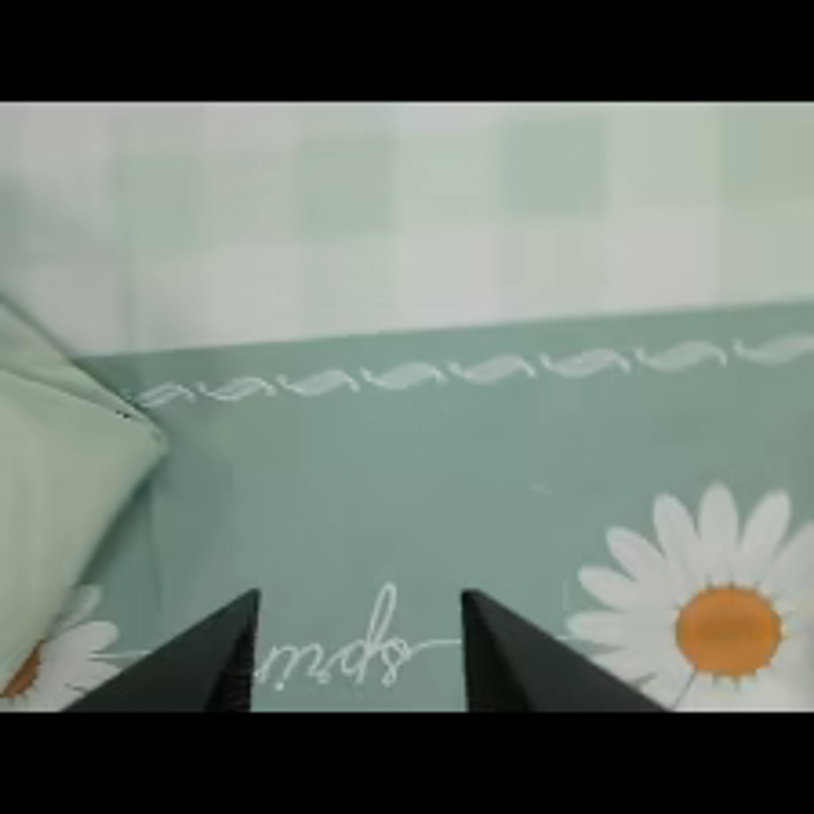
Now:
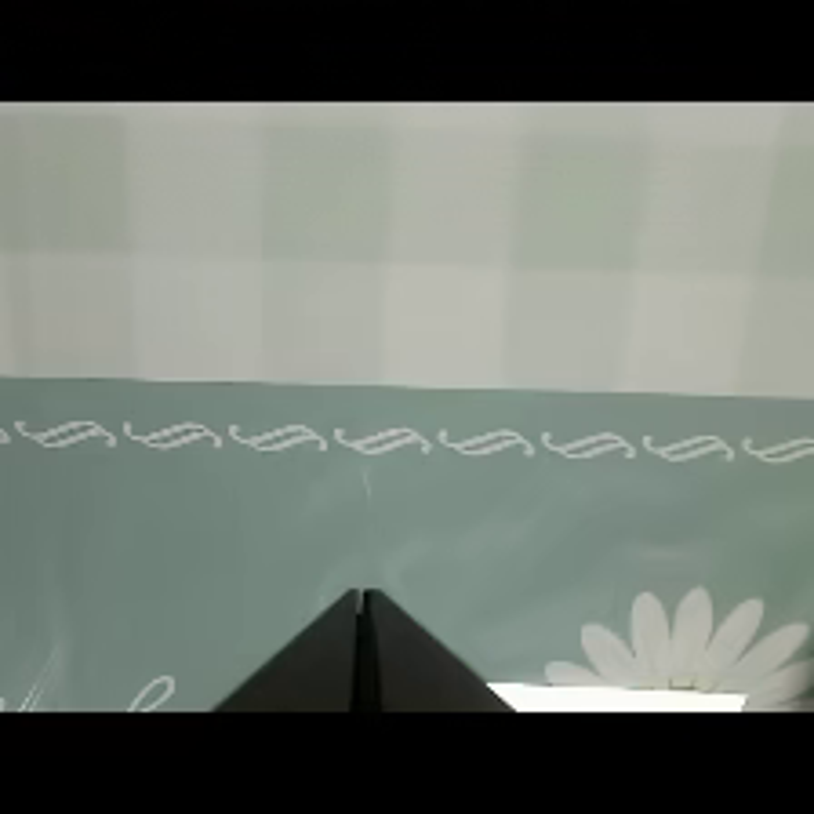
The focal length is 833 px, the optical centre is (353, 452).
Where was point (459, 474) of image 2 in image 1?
[475, 398]
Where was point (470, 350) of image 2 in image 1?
[468, 291]
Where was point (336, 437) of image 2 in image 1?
[368, 377]
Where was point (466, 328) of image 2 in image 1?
[462, 273]
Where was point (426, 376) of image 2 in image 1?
[435, 317]
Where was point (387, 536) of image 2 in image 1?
[421, 458]
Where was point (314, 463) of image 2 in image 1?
[353, 400]
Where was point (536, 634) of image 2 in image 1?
[568, 541]
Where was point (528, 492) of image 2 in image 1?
[538, 408]
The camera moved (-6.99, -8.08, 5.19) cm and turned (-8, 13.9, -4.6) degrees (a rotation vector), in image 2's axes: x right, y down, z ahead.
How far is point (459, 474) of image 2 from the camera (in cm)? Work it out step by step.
Same point in image 1: (475, 398)
Lens distortion: small
With the camera's turn undone = (475, 398) rotated by (8, -13.9, 4.6) degrees = (281, 282)
Shift in y = 282 − 474 = -192 px
Pixels from centre = 282 − 452 = -170 px
Depth = (focal length × move down − pixels from centre × move ahead) ÷ shift = (833 × (-8.08) − (-170) × 5.19) ÷ (-192) = (-6730.64 − (-882.3)) ÷ (-192) = -5848.34 ÷ (-192) = 30.5 cm
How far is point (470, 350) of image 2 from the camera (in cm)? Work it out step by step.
Same point in image 1: (468, 291)
Lens distortion: small
With the camera's turn undone = (468, 291) rotated by (8, -13.9, 4.6) degrees = (283, 169)
Shift in x = 283 − 470 = -187 px
Pixels from centre = 283 − 353 = -70 px
Depth = (focal length × move right − pixels from centre × move ahead) ÷ shift = (833 × (-6.99) − (-70) × 5.19) ÷ (-187) = (-5822.67 − (-363.3)) ÷ (-187) = -5459.37 ÷ (-187) = 29.2 cm
